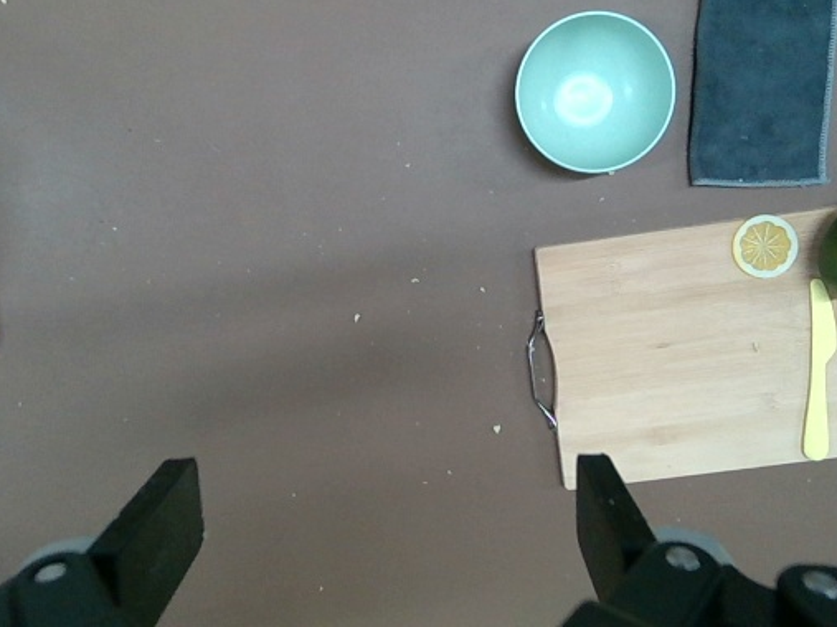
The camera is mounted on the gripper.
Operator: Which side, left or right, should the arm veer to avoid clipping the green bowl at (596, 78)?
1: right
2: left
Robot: 2: left
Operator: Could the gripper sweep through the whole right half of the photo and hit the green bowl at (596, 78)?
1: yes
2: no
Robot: 1: yes
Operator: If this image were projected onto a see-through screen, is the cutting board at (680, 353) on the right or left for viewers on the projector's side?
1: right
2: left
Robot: 1: right
